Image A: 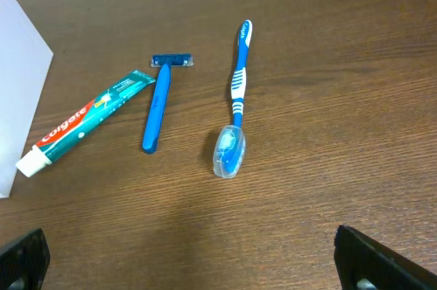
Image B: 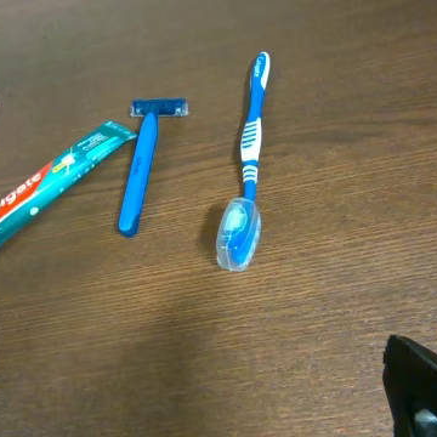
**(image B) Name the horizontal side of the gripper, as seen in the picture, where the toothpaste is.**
Left

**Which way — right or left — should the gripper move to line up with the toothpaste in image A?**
Left

